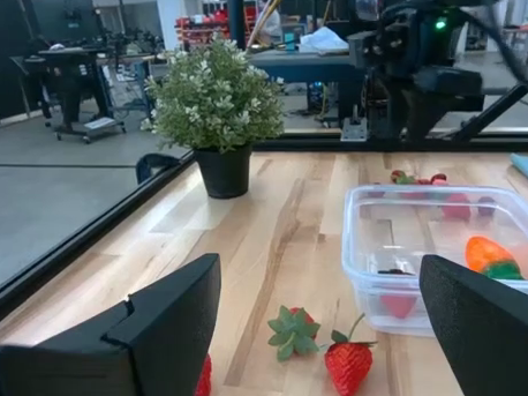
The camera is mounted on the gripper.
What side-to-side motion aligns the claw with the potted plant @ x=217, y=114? 10.0 cm to the left.
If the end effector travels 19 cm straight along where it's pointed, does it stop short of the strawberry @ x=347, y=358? No.
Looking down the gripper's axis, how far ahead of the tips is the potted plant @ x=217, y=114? 38.2 cm.
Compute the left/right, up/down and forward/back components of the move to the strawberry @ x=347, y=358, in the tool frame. 3.0 cm to the right, then 13.0 cm down, then 10.7 cm forward.
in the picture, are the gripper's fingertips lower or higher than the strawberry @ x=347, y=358 Higher.
